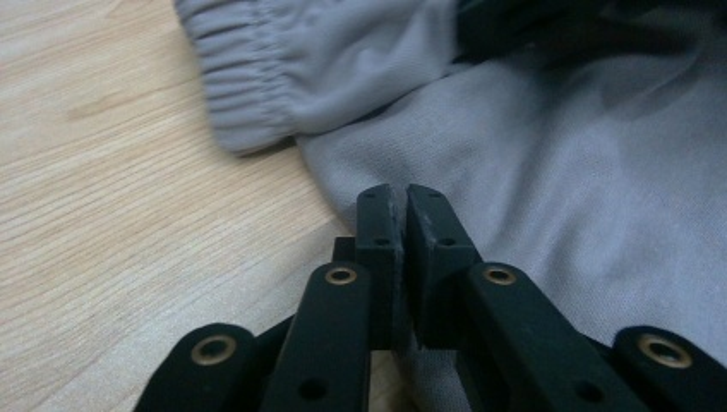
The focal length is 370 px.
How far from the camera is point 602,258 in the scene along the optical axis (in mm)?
96

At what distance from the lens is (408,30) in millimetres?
111

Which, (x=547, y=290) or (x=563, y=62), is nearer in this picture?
(x=547, y=290)

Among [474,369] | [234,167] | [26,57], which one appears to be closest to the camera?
[474,369]

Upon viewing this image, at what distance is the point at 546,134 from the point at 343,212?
7.0cm

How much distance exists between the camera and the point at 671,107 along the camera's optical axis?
0.13 meters

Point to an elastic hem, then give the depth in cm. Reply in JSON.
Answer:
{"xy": [249, 84], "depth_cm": 10.4}

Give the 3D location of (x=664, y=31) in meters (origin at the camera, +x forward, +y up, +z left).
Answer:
(0.132, 0.063, -0.108)

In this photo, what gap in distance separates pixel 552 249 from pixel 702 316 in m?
0.04

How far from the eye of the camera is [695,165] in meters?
0.11

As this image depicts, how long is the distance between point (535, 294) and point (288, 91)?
0.08m

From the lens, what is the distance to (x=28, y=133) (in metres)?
0.14

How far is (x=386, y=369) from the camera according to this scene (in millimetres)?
84

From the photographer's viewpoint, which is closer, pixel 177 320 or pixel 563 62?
pixel 177 320

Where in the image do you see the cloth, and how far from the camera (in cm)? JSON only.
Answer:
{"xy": [556, 172], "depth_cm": 10.9}

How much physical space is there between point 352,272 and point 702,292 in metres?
0.09

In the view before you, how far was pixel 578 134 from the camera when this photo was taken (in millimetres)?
119

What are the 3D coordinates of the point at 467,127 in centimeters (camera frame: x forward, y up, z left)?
(11.2, 2.4, -3.1)

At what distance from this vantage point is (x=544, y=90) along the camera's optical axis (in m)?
0.13
